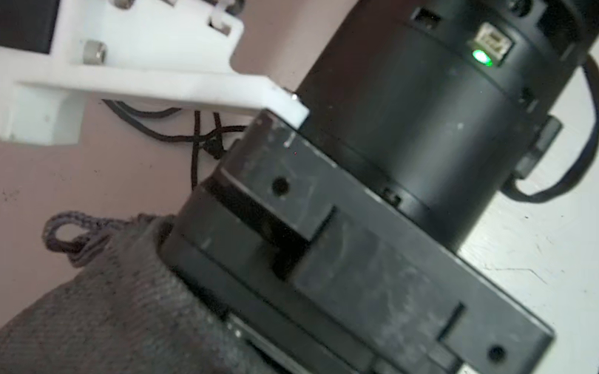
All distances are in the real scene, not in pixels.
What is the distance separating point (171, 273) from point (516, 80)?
0.081 meters

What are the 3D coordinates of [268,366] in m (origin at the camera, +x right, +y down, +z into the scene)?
(-0.006, 0.030, 0.095)

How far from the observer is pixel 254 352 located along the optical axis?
0.311ft

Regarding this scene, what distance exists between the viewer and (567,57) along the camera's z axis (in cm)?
11.5

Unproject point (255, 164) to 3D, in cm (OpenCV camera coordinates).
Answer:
(-0.7, -0.4, 8.1)

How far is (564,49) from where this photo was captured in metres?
0.114

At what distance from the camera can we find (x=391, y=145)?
0.105 metres

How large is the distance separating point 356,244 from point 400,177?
0.084 feet

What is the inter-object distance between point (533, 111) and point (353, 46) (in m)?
0.043

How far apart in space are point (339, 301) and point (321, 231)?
0.011 metres

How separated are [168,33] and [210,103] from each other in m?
0.027

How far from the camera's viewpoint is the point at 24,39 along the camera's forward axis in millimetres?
106

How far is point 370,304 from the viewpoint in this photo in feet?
0.282

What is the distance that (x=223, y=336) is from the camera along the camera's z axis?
93 millimetres

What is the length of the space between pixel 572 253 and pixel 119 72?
0.916 ft

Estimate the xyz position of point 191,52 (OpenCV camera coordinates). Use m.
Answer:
(-0.028, -0.032, 0.122)

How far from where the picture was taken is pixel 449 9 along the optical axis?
107 millimetres

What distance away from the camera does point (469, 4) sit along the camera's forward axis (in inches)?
4.20
